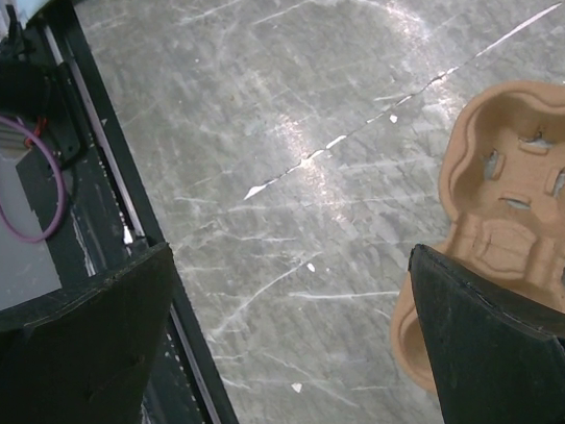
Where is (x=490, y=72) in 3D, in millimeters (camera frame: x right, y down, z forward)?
(155, -104, 294)

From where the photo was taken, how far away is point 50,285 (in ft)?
1.637

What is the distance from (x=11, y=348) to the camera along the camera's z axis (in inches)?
2.83

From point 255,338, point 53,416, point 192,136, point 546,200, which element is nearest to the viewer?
point 53,416

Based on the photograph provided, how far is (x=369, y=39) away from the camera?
335mm

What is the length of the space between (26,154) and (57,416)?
524mm

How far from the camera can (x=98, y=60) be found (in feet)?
1.557

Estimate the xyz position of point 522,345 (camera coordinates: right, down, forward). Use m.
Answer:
(0.043, 0.024, 0.071)

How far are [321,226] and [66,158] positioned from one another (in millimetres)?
318

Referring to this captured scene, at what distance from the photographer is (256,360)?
0.380 metres

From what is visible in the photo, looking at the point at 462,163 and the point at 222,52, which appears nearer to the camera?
the point at 462,163

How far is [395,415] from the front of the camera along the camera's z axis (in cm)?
32.4

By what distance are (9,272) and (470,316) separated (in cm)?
58.7

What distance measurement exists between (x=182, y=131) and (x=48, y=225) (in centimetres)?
21.6

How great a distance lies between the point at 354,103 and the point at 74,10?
376 mm

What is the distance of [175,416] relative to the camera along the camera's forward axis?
419 mm

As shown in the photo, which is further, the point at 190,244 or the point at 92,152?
the point at 92,152

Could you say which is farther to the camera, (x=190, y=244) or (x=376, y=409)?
(x=190, y=244)

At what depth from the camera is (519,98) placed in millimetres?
250

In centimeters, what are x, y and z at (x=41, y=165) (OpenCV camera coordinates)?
(-28.9, -5.7, 50.6)

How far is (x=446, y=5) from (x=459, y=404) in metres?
0.305

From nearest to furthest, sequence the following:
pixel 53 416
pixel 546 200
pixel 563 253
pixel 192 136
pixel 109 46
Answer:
1. pixel 53 416
2. pixel 563 253
3. pixel 546 200
4. pixel 192 136
5. pixel 109 46

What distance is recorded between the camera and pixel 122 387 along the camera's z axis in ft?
0.367
